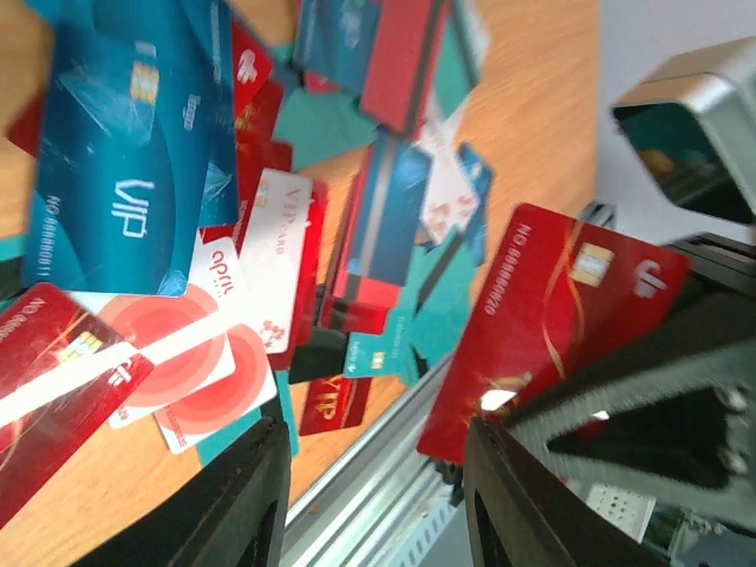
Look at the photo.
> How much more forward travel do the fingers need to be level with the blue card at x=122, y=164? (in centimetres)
8.9 cm along the approach axis.
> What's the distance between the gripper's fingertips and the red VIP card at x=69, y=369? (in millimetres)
About 129 mm straight-line.
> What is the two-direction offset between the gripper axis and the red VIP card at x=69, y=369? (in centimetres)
Go 11.0 cm to the left and 2.8 cm down.
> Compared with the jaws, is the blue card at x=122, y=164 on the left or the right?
Pretty sure it's left.
